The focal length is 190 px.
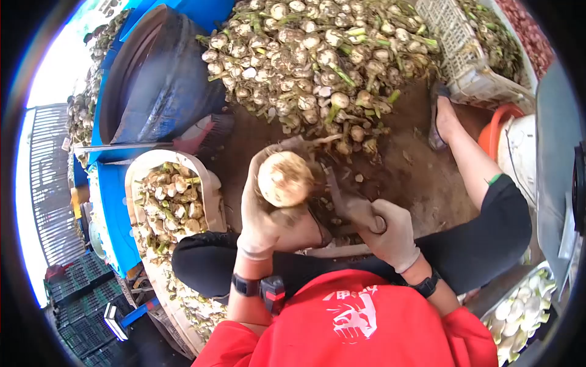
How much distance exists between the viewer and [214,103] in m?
0.61

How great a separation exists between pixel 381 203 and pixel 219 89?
666 mm

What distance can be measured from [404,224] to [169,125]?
71.5cm

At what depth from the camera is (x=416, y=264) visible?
24.5 cm

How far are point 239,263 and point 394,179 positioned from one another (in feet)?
1.77

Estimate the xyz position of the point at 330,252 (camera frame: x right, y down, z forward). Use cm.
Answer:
(7.6, 16.8, 48.4)

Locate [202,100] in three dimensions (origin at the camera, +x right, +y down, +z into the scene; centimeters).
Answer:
(-35.8, -31.9, 54.3)

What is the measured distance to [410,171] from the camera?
56.2 centimetres

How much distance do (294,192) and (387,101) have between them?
482 millimetres

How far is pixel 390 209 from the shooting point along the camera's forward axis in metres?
0.26

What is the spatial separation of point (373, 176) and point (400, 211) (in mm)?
372

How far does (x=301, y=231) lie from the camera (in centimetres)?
53.0

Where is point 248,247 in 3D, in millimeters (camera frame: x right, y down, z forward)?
(-76, 80, 243)

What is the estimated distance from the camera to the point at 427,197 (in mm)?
562

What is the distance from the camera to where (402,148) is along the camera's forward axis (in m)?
0.56

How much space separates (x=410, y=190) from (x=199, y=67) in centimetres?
82.0

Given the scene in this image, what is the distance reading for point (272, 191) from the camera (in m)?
0.20

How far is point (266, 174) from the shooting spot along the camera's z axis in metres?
0.21
